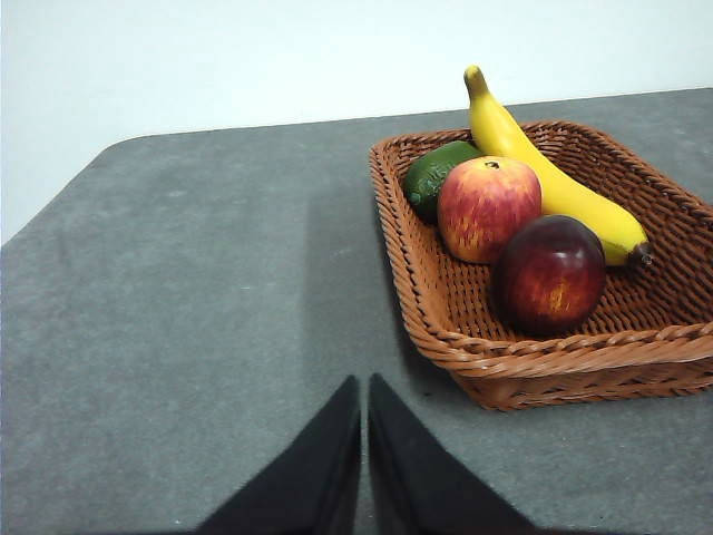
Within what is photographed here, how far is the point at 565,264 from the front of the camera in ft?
0.859

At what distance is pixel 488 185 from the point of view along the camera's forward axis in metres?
0.322

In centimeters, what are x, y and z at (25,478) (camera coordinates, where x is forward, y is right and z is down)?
(24.0, -16.2, 10.0)

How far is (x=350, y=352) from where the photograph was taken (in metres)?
0.303

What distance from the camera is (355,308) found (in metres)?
0.340

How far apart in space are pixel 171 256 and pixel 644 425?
345 millimetres

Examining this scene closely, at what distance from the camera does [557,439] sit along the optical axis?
0.802 feet

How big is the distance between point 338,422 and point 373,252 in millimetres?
307

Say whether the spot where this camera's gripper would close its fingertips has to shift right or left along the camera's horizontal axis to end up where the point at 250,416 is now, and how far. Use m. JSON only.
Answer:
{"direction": "left", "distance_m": 0.061}

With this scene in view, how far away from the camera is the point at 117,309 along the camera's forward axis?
35.2cm

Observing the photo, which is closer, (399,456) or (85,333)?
(399,456)

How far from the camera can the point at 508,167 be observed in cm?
33.4

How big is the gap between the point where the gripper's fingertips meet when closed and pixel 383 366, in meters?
0.171

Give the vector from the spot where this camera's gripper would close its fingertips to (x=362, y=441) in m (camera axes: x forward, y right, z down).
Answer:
(0.126, -0.002, 0.056)

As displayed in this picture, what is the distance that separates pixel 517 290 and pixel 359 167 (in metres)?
0.315

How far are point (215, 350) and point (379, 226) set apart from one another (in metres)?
0.184

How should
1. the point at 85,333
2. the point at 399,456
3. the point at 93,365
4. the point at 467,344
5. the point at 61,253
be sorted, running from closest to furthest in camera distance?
the point at 399,456
the point at 467,344
the point at 93,365
the point at 85,333
the point at 61,253

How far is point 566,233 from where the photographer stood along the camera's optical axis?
270mm

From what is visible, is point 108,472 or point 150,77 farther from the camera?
point 150,77

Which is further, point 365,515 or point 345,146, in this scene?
point 345,146

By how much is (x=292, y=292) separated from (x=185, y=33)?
0.445 meters

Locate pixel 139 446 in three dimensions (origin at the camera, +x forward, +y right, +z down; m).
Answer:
(0.254, -0.112, 0.089)

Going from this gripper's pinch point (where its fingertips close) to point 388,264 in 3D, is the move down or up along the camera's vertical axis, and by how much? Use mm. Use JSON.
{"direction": "up", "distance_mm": 32}

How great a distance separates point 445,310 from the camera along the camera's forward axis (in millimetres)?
304

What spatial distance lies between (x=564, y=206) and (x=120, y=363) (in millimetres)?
302

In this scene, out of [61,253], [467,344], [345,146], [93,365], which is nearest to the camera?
[467,344]

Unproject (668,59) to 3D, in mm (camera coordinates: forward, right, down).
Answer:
(706, 423, -291)
